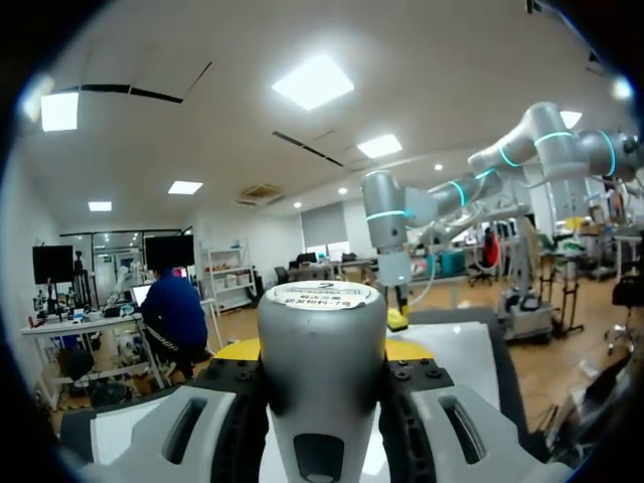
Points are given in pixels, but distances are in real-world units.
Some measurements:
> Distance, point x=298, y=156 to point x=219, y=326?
327.3 centimetres
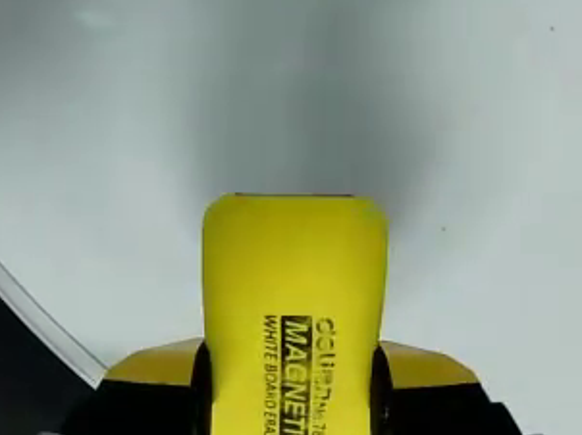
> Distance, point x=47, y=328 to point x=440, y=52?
24.1 centimetres
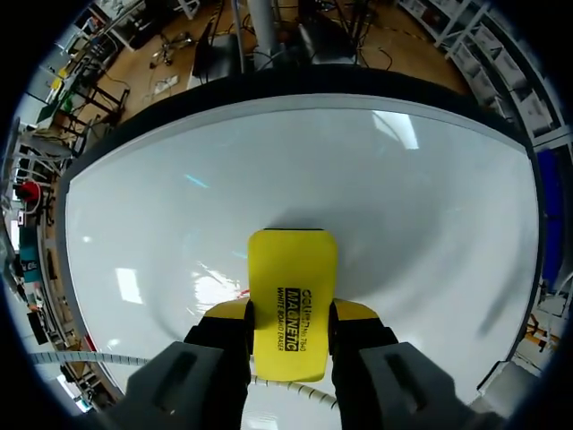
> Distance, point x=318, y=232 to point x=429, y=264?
10.7 centimetres
